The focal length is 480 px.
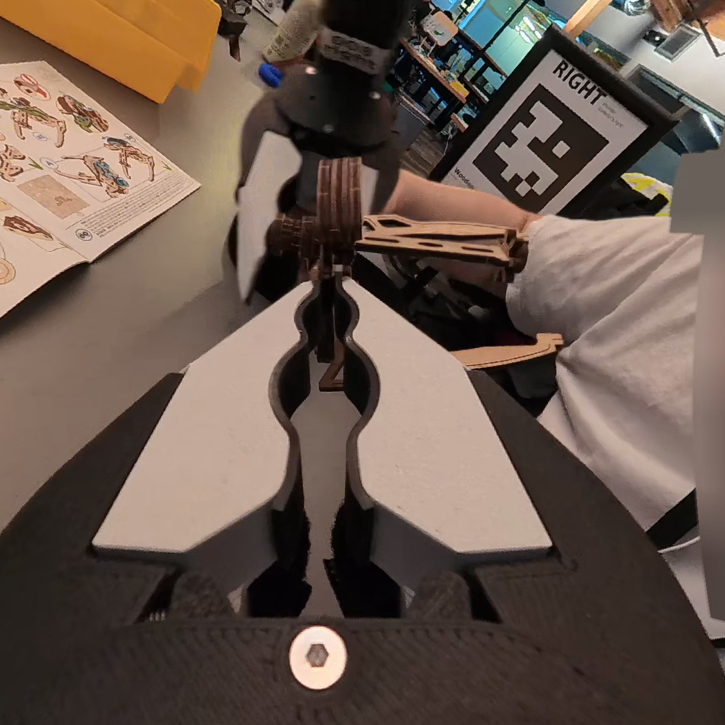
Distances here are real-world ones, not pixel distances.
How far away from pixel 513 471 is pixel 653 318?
386 mm

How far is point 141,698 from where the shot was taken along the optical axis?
1.92 inches

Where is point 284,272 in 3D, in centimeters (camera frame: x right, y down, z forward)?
(-5.6, -6.5, 33.1)

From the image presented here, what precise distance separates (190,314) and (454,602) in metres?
0.254

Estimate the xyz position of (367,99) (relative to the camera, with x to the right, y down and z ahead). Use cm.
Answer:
(0.3, -16.4, 28.5)

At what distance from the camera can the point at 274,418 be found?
0.085m

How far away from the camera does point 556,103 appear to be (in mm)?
721

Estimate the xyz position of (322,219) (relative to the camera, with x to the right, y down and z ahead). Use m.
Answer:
(-0.012, -0.041, 0.133)

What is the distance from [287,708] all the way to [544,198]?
32.25 inches

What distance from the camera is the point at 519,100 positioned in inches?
29.59

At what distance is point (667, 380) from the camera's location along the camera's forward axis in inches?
14.70

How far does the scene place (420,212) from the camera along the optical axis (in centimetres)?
45.1

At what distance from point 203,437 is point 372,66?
0.272 m

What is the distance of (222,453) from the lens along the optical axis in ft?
0.258

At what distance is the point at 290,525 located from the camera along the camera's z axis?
78 mm

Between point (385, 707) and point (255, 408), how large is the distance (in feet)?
0.165

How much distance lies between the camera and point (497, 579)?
6.5 cm
